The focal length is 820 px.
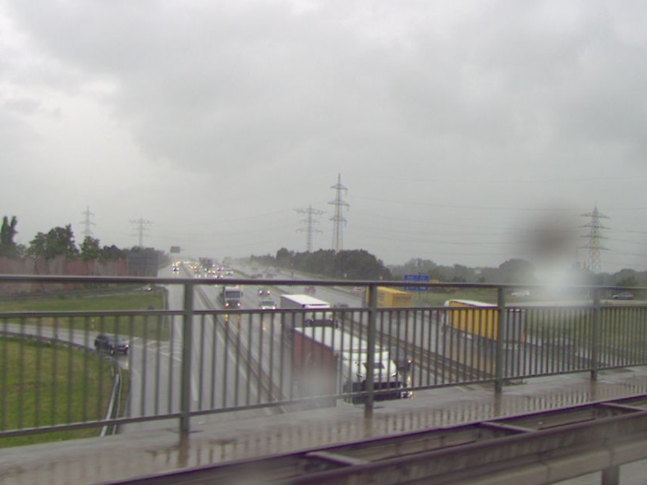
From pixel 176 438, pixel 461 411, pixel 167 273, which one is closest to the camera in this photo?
pixel 167 273

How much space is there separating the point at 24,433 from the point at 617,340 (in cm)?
3070

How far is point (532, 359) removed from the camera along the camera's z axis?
35.1 feet

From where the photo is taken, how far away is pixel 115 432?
3614 centimetres

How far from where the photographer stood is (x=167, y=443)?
3534 centimetres

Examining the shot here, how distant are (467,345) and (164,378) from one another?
405cm

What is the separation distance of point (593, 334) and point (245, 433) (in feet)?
92.8

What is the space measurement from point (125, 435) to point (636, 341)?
2865 centimetres

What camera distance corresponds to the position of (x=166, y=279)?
696 centimetres

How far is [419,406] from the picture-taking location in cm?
858

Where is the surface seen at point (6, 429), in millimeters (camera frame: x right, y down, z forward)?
(-14917, 8455, 37419)

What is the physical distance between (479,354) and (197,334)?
13.4ft

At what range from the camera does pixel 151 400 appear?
22.5ft

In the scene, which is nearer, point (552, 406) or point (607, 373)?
point (552, 406)

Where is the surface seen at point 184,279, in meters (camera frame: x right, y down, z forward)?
(-1.22, 0.31, 7.04)

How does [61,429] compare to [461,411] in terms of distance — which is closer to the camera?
[461,411]

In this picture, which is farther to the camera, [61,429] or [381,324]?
[61,429]

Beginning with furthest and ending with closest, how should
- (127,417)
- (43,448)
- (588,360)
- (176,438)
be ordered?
(127,417) → (176,438) → (43,448) → (588,360)

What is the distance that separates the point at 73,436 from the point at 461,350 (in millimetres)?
29793

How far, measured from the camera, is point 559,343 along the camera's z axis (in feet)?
36.8

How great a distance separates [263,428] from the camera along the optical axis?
39.6m

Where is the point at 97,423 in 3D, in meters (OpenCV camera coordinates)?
(-10.96, 8.43, 38.70)

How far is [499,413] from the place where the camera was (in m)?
8.42
